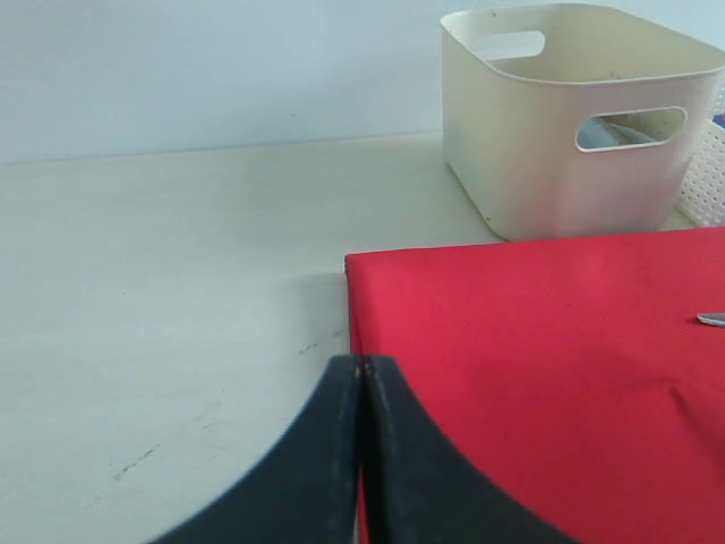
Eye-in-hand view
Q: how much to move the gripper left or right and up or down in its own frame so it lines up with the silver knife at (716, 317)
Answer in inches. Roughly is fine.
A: Right by 9 in, then down by 4 in.
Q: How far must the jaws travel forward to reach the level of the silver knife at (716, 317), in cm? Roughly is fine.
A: 23 cm.
